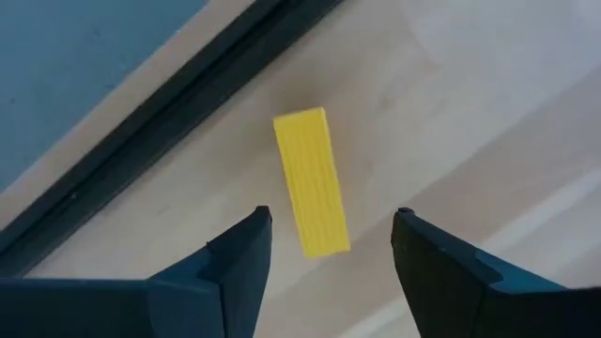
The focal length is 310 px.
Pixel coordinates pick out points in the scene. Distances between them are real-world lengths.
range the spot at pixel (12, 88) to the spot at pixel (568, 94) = 26.7 cm
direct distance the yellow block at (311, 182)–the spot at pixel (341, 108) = 3.9 cm
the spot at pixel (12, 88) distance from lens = 13.9 cm
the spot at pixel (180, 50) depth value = 12.5 cm
